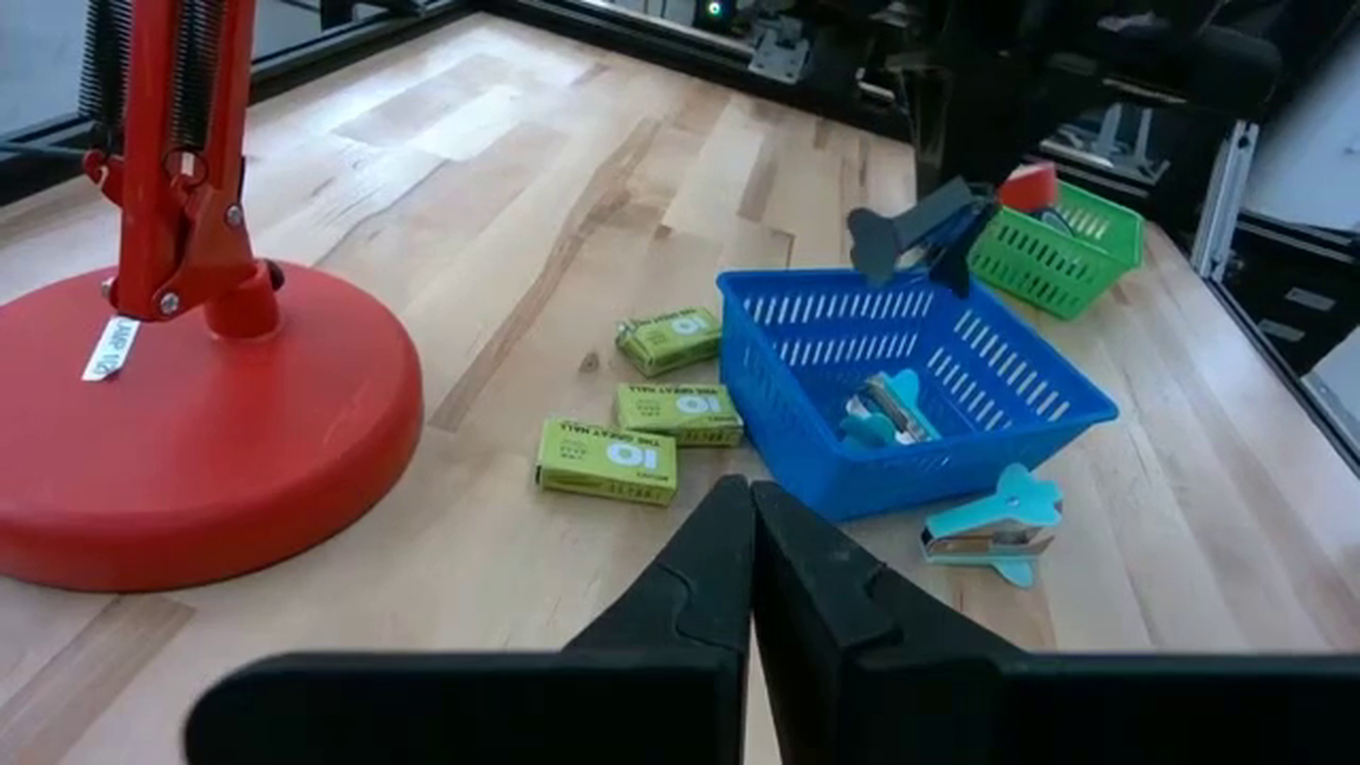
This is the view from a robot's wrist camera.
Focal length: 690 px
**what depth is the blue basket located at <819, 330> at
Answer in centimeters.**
36.9cm, roughly.

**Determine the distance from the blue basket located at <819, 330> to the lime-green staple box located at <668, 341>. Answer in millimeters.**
They're about 81mm apart.

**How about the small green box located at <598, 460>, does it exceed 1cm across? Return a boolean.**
true

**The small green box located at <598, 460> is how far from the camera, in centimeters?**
It's 29.9cm away.

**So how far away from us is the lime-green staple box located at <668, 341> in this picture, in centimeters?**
Looks like 36.4cm.

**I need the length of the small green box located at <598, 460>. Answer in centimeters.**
My estimate is 6.0cm.

